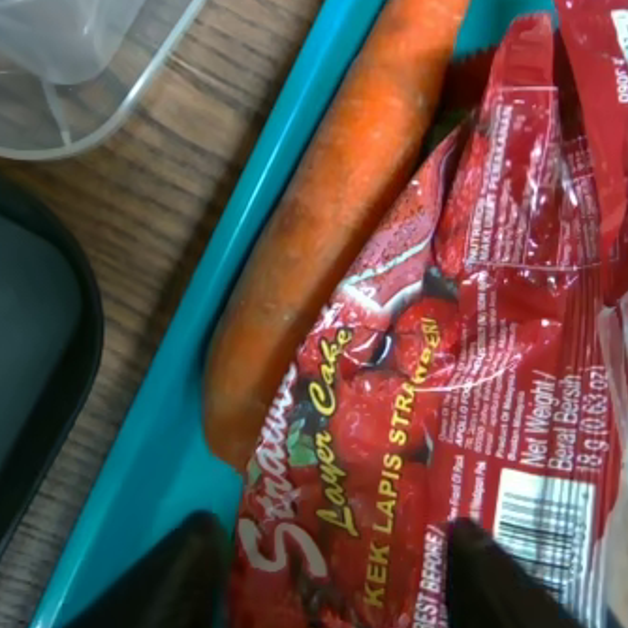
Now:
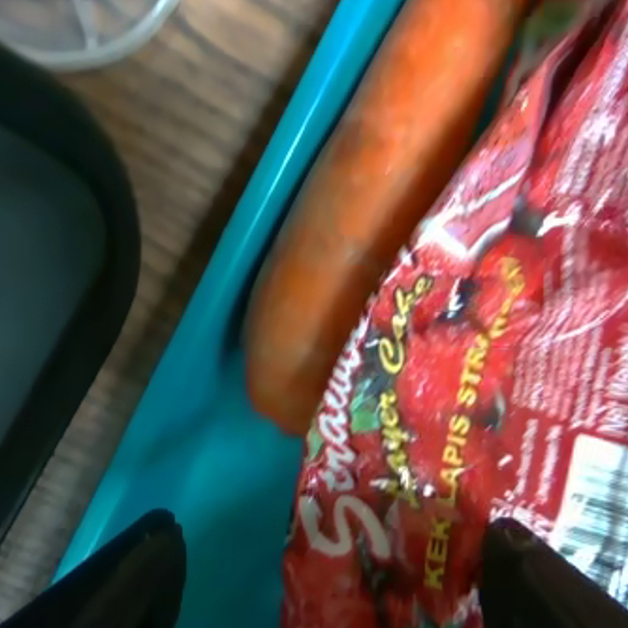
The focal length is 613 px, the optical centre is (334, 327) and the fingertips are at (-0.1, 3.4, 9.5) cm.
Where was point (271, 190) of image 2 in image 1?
[223, 259]
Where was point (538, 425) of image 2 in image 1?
[465, 461]
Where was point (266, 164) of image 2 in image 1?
[219, 235]
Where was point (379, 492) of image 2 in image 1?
[319, 521]
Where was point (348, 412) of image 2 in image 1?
[285, 448]
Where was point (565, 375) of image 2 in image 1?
[485, 415]
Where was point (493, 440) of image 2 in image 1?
[424, 474]
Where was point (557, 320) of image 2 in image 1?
[473, 368]
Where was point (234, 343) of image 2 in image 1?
[194, 392]
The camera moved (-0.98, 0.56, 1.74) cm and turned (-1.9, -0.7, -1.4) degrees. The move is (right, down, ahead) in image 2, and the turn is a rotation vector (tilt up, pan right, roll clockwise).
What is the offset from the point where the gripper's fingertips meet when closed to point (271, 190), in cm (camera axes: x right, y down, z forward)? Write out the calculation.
Same point in image 1: (223, 259)
Lens distortion: small
With the camera's turn undone = (223, 259) rotated by (1.9, 0.7, 1.4) degrees = (232, 236)
Shift in y = 236 − 190 = 46 px
Pixels from centre = 236 − 327 = -91 px
Depth = (focal length × move down − pixels from centre × move ahead) ÷ shift = (613 × 0.56 − (-91) × 1.74) ÷ 46 = (343.28 − (-158.34)) ÷ 46 = 501.62 ÷ 46 = 10.9 cm
Right of the camera = (x − centre x) × depth ÷ focal length = (271 − 334) × 10.9 ÷ 613 = -1.1 cm
Down from the camera = (y − centre y) × depth ÷ focal length = (190 − 327) × 10.9 ÷ 613 = -2.4 cm
From the fingertips = (right, down, depth) − fingertips = (-1.1, -2.4, 10.9) − (-0.1, 3.4, 9.5) = (-1.0, -5.8, 1.4) cm
Between the fingers? no
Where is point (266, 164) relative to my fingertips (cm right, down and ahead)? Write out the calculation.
Same point in image 1: (219, 235)
Lens distortion: small
With the camera's turn undone = (219, 235) rotated by (1.9, 0.7, 1.4) degrees = (229, 212)
Shift in y = 212 − 164 = 48 px
Pixels from centre = 212 − 327 = -115 px
Depth = (focal length × move down − pixels from centre × move ahead) ÷ shift = (613 × 0.56 − (-115) × 1.74) ÷ 48 = (343.28 − (-200.1)) ÷ 48 = 543.38 ÷ 48 = 11.3 cm
Right of the camera = (x − centre x) × depth ÷ focal length = (266 − 334) × 11.3 ÷ 613 = -1.3 cm
Down from the camera = (y − centre y) × depth ÷ focal length = (164 − 327) × 11.3 ÷ 613 = -3.0 cm
From the fingertips = (right, down, depth) − fingertips = (-1.3, -3.0, 11.3) − (-0.1, 3.4, 9.5) = (-1.2, -6.4, 1.8) cm
Between the fingers? no
